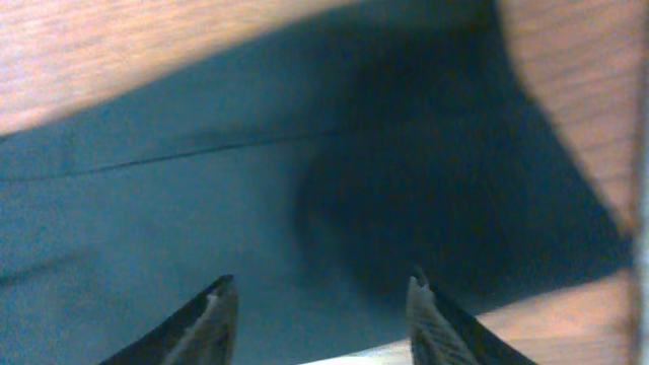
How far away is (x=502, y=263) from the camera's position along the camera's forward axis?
5.45 inches

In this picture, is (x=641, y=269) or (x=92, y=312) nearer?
(x=641, y=269)

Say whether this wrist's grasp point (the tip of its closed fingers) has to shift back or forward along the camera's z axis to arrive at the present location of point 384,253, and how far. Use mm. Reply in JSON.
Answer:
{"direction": "forward", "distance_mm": 49}

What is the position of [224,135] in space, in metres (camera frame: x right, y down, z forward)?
(-0.045, -0.021, 0.152)

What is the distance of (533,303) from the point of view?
137 millimetres

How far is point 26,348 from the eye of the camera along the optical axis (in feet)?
0.55

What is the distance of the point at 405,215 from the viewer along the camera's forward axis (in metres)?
0.14

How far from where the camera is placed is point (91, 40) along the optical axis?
159 millimetres

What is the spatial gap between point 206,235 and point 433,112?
116 mm

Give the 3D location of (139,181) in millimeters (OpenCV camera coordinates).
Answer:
(-87, 0, 157)

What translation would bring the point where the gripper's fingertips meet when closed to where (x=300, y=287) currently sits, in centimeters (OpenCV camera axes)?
(-0.9, 1.3, 5.4)

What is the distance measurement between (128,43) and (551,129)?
19.5 centimetres

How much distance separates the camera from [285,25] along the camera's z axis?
147mm

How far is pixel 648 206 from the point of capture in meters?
0.13

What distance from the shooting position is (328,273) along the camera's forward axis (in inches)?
5.81

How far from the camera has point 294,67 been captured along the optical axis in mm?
147

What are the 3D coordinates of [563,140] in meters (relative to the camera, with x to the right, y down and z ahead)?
(0.100, -0.017, 0.135)

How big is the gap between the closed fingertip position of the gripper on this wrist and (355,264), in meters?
0.05

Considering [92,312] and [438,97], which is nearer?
[438,97]

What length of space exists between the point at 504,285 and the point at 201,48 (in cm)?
17.1

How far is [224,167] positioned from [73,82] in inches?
3.49

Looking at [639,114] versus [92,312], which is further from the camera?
[92,312]

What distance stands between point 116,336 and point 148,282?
0.03 m

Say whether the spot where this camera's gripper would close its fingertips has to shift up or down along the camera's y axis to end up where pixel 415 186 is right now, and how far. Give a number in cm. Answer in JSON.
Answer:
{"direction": "up", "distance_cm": 3.3}

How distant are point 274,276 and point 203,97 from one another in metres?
0.09
